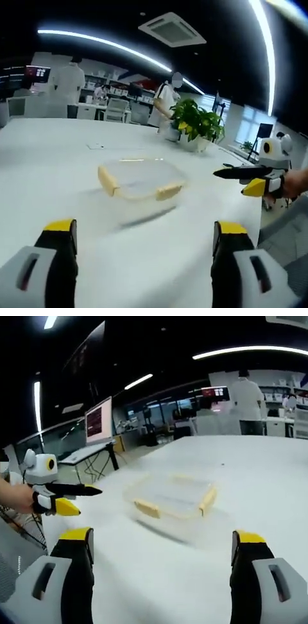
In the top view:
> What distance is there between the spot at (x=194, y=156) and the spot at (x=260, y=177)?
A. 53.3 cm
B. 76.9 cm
A
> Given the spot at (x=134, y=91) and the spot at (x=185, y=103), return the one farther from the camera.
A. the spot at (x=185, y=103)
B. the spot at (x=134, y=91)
B
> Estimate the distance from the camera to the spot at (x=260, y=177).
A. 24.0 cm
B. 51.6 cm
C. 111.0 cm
A
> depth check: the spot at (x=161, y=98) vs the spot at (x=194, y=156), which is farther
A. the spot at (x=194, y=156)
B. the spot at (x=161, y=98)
B
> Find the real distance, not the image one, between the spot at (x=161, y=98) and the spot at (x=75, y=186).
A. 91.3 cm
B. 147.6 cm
B
